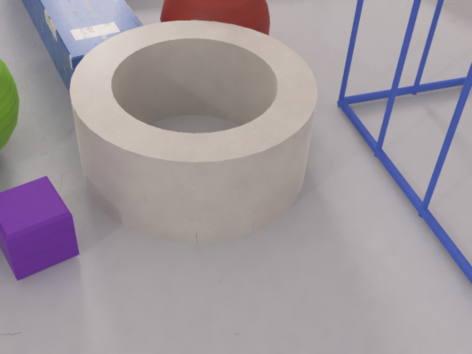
**How far from the camera would you say point (244,16) is (cm)? A rough figure will do.**
34

**Distance of the cube at pixel (35,228) from the lens (cm)? A rough figure will do.**
25

**how far is point (269,217) from the cube at pixel (35,228) in real life
Measure in cm. A rough figure will do.**
10

